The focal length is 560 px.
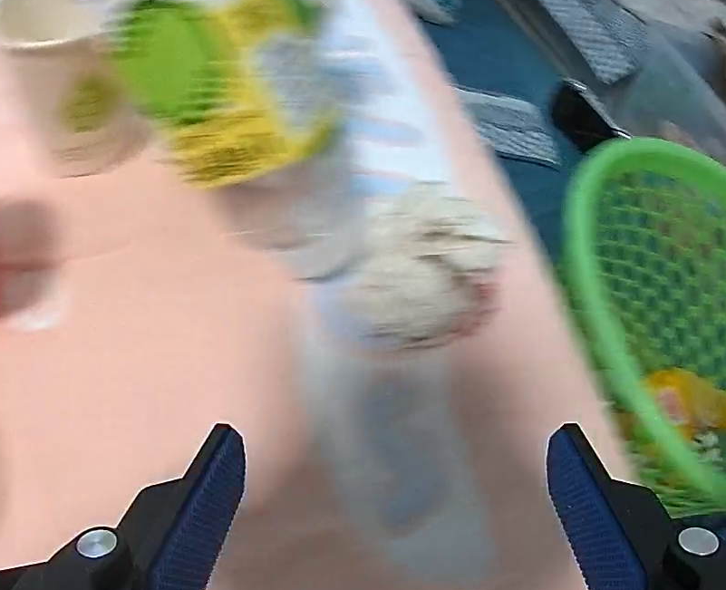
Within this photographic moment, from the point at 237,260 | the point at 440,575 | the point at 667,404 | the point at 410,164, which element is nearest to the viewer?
the point at 440,575

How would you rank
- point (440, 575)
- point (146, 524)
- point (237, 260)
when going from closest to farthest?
point (146, 524)
point (440, 575)
point (237, 260)

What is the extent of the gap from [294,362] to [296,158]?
7.9cm

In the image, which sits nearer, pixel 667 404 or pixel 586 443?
pixel 586 443

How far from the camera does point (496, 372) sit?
235 mm

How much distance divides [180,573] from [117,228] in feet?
0.602

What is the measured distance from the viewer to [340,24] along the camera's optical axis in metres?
0.354

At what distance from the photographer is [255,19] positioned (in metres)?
0.160

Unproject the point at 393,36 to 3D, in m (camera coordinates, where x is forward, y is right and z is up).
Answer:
(0.358, 0.020, 0.179)

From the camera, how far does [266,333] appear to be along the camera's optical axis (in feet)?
0.721

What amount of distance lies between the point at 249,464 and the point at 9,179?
6.95 inches

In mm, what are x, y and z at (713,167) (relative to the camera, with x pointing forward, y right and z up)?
(353, 263, 97)

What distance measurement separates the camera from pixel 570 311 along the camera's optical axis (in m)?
0.263

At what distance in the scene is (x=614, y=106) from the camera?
2.714 ft

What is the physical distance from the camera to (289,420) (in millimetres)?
203

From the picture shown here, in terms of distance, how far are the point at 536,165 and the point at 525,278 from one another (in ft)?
1.921

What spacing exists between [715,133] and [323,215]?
0.668 metres

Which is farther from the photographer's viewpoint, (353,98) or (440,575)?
(353,98)

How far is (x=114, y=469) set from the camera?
0.176 meters

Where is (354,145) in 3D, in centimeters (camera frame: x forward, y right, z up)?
(29.0, -0.5, 7.9)

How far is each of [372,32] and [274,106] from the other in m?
0.226

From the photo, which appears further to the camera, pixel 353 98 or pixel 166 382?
pixel 353 98

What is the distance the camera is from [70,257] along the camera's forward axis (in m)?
0.214
